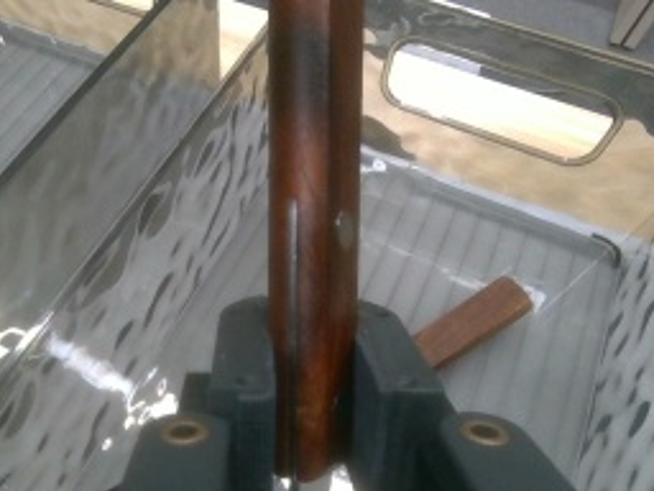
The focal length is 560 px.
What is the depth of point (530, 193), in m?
0.232
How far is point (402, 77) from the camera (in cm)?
21.7
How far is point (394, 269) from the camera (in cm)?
22.7
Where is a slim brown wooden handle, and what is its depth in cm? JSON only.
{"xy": [496, 305], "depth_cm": 19.9}
